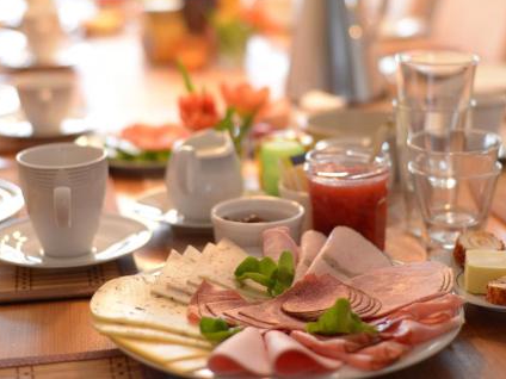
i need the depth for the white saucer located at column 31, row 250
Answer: 1.31 metres
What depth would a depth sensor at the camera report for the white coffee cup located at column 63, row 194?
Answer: 1.27 metres
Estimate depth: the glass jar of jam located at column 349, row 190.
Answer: 1.29 metres
